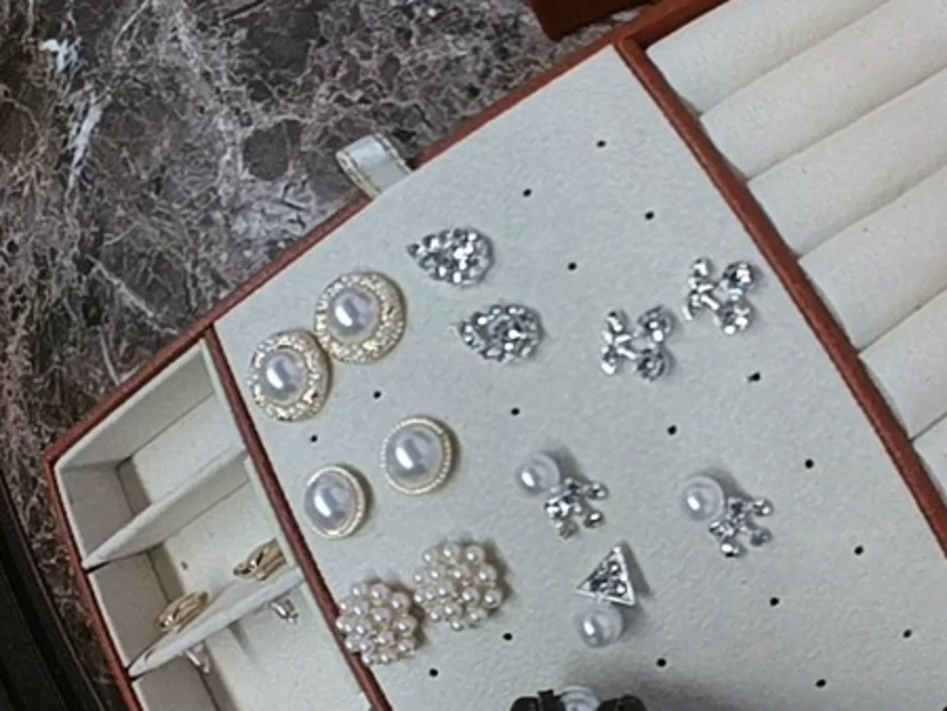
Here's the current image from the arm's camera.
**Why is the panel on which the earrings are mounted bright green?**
The panel is not bright green; it is a pale off-white colour.

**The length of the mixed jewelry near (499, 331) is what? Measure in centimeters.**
About 1.3 centimetres

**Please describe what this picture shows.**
The picture shows an open jewellery box with reddish-brown edges, holding pearl-like and crystal earrings on a pale panel, resting on a dark marbled surface.

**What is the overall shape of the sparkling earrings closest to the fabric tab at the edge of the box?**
They are shaped like teardrops.

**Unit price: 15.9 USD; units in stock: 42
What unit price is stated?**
15.9 USD

